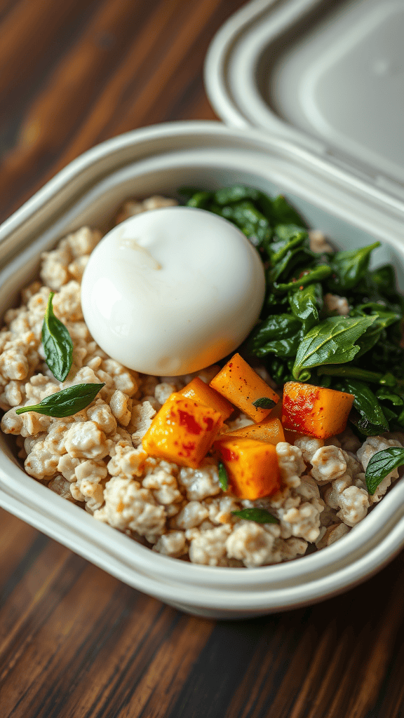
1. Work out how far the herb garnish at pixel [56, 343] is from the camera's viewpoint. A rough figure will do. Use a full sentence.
Relative to the camera, the herb garnish at pixel [56, 343] sits at a depth of 219 mm.
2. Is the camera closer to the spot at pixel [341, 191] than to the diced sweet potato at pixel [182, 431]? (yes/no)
No.
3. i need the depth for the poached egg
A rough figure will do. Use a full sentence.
Seen from the camera, the poached egg lies at a depth of 215 mm.
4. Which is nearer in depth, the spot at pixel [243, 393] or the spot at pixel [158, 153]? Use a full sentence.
Checking the spot at pixel [243, 393] against the spot at pixel [158, 153], the one with less depth is the spot at pixel [243, 393].
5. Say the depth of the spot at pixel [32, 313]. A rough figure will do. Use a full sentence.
Relative to the camera, the spot at pixel [32, 313] sits at a depth of 231 mm.
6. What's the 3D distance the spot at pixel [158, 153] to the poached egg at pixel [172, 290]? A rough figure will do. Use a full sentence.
Taking depth into account, the spot at pixel [158, 153] and the poached egg at pixel [172, 290] are 72 mm apart.
